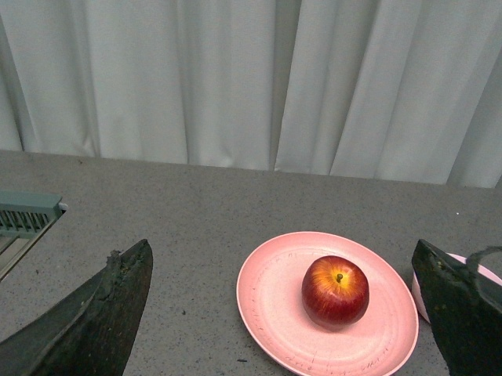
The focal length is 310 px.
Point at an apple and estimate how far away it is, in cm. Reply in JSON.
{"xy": [335, 287], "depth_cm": 34.8}
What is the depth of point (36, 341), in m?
0.06
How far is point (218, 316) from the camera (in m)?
0.39
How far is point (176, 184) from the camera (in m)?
0.65
